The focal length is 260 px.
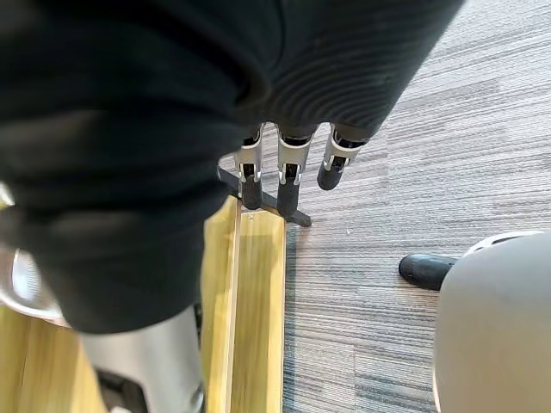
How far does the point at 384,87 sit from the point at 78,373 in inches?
15.46

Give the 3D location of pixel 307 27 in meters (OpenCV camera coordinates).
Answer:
(0.007, -0.034, 0.047)

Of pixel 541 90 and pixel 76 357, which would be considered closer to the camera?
pixel 76 357

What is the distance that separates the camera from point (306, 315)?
609mm

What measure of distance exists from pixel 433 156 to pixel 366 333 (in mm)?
388

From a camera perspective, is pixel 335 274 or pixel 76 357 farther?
pixel 335 274

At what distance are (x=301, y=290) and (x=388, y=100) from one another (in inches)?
23.34

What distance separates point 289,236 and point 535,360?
544 mm

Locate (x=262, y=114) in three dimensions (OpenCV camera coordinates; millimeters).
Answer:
(-2, -28, 72)

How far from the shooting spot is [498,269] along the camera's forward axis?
0.159 m

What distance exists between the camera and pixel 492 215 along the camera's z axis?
464 millimetres

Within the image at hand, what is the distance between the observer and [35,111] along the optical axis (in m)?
0.035

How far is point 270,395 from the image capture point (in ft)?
1.705

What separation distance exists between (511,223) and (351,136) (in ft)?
1.714

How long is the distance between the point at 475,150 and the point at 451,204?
0.366ft

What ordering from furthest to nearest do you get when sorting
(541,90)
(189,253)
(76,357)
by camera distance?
(541,90), (76,357), (189,253)

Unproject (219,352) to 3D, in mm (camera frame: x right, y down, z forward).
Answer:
(-73, 204, 387)

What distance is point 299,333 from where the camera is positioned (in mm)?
612

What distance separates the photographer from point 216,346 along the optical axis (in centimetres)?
38.9

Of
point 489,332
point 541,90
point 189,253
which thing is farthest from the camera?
point 541,90

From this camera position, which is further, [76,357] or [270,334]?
[270,334]

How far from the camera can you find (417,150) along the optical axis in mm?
544

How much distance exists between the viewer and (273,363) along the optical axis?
53.0cm
